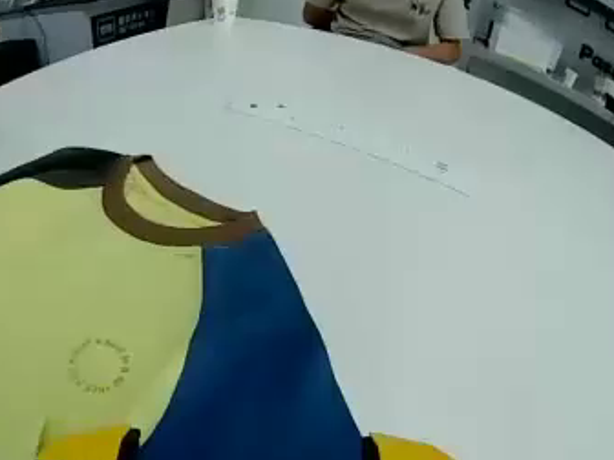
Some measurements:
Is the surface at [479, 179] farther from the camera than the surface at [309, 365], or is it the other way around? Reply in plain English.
the surface at [479, 179]

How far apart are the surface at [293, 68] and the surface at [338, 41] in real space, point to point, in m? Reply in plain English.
Roughly 0.326 m in a straight line.

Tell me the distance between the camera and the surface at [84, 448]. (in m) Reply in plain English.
It's 0.076 m away.

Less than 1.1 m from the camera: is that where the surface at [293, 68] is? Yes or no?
yes

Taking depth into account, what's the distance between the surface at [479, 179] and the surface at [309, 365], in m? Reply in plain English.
0.308 m

